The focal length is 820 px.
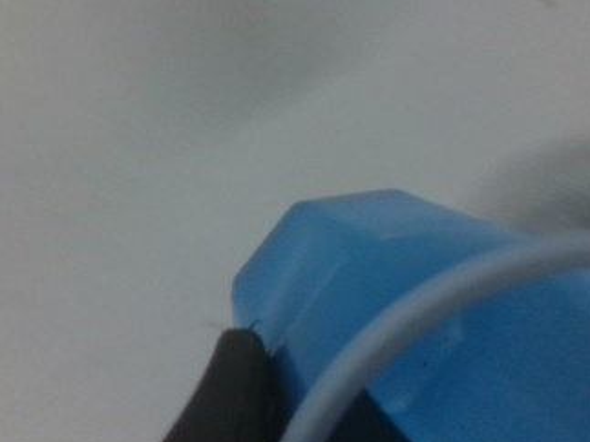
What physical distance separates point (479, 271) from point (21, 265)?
116 mm

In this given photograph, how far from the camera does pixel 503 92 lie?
22.8 cm

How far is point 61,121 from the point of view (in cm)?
20.7

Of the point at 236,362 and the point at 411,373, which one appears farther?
the point at 411,373

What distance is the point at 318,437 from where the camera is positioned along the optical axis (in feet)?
0.286

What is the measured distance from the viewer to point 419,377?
0.626 ft

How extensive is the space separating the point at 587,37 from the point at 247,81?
0.311 feet

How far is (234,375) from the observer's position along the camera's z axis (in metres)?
0.100

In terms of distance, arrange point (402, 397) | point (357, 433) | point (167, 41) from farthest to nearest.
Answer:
point (167, 41), point (402, 397), point (357, 433)

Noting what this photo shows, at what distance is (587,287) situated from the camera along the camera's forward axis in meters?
0.227

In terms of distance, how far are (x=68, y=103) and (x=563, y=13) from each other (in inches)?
5.30

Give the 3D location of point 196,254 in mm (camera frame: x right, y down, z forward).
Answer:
(-26, 9, 219)

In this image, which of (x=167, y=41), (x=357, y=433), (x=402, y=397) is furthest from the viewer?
(x=167, y=41)

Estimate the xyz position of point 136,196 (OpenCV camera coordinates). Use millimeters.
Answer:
(-41, -6, 214)

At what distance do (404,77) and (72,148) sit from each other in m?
0.089

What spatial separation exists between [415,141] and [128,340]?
0.094m

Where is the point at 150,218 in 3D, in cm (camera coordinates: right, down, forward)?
(-3.8, -0.1, 21.5)

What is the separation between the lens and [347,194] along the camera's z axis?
8.80 inches

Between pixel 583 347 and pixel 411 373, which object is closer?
pixel 411 373

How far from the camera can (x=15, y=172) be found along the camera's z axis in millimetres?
207

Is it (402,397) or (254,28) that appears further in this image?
(254,28)

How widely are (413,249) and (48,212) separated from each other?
95 millimetres

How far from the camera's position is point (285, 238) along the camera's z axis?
0.726 ft
